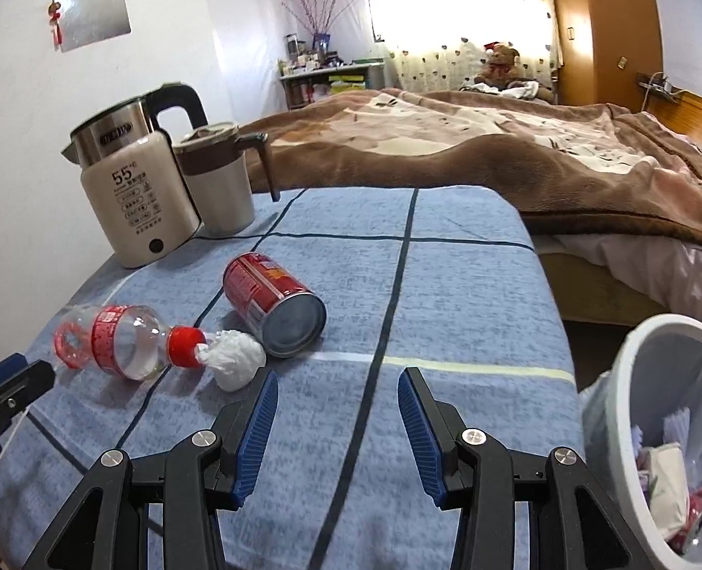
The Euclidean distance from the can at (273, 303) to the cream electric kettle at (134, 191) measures 27.6 centimeters.
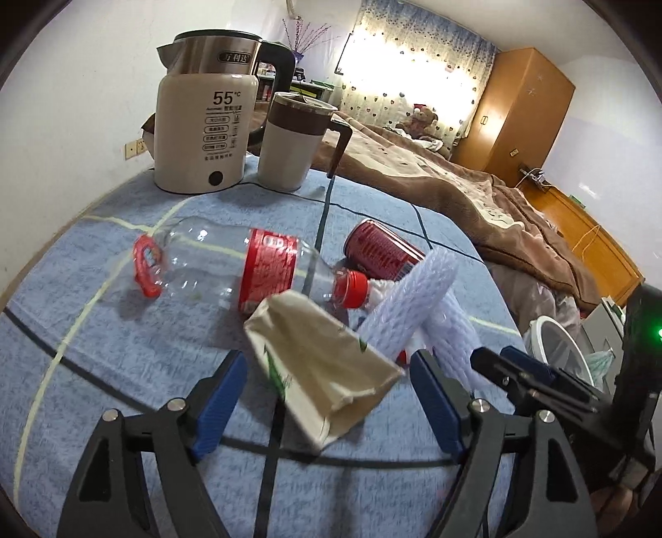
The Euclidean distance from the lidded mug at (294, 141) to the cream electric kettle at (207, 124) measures 11.3 centimeters.
